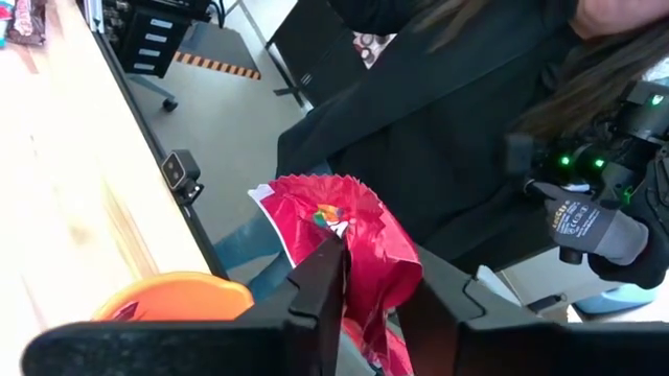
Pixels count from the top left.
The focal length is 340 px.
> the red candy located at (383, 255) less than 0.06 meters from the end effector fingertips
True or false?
true
